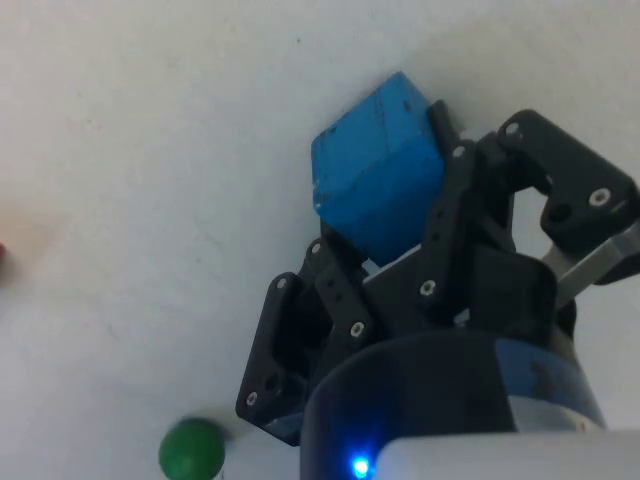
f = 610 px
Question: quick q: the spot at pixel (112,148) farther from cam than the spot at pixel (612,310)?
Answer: No

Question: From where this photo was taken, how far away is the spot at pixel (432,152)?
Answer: ~22.4 centimetres

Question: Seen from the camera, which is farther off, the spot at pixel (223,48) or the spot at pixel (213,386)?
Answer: The spot at pixel (213,386)

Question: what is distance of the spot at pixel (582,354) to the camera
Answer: ~39.7 centimetres

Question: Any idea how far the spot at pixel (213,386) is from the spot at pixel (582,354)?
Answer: ~24.2 centimetres

